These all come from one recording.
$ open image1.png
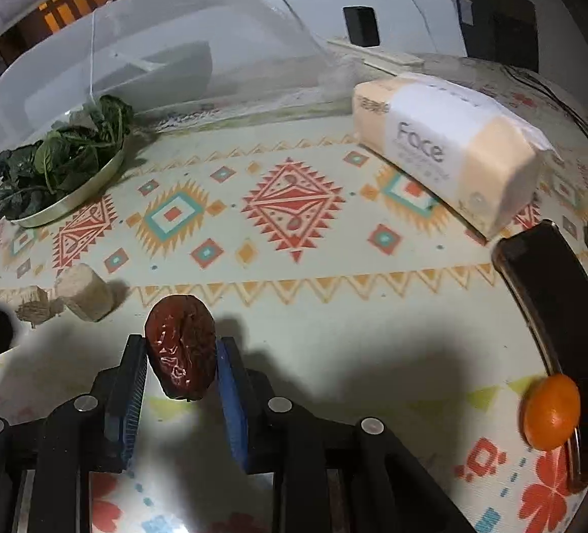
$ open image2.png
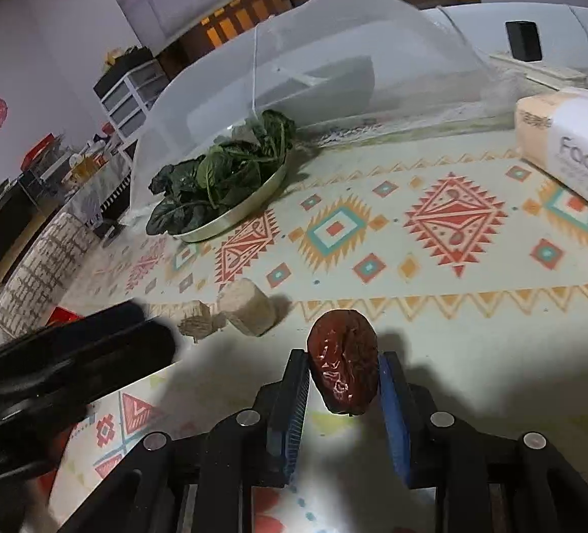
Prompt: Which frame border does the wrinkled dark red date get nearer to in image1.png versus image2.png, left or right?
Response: Left

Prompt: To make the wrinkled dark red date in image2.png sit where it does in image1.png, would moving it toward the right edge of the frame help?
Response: No

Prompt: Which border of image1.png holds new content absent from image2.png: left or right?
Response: Right

